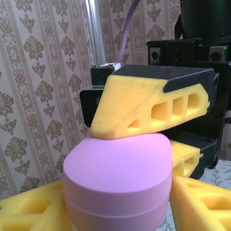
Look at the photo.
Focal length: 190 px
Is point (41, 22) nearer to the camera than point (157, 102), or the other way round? Point (157, 102) sits closer.
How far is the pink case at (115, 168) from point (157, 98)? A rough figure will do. About 37 mm.
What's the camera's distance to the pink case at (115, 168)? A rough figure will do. Estimated at 64 mm.
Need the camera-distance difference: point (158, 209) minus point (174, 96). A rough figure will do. My estimate is -27 mm.
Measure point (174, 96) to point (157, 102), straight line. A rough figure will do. Somewhere around 10 mm.
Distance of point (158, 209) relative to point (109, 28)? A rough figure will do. That's roughly 787 mm.
